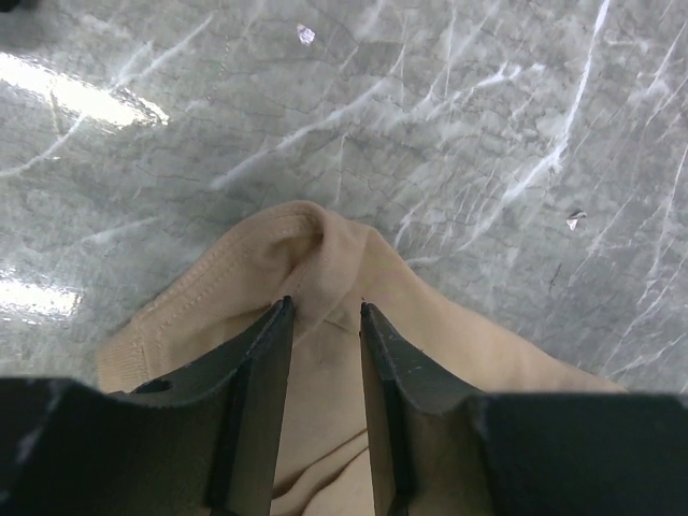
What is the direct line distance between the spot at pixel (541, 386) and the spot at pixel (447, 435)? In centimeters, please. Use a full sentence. Between the spot at pixel (541, 386) and the spot at pixel (447, 435), the distance is 21.8 cm.
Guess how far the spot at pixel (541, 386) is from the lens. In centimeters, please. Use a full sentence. The camera's distance to the spot at pixel (541, 386) comes out to 22.6 cm.
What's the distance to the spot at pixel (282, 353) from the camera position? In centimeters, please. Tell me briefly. The depth of the spot at pixel (282, 353) is 11.7 cm.
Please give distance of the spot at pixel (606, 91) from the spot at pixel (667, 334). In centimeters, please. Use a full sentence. A straight line from the spot at pixel (606, 91) to the spot at pixel (667, 334) would be 19.1 cm long.
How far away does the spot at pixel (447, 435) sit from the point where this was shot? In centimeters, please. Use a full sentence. Judging by eye, the spot at pixel (447, 435) is 3.8 cm from the camera.
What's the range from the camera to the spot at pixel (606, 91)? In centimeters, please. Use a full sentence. The camera's distance to the spot at pixel (606, 91) comes out to 22.6 cm.
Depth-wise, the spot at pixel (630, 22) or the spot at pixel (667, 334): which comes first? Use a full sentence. Measured from the camera, the closer of the spot at pixel (630, 22) and the spot at pixel (667, 334) is the spot at pixel (630, 22).
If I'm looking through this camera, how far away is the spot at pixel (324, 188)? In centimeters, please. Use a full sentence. Measured from the camera, the spot at pixel (324, 188) is 17.2 cm away.
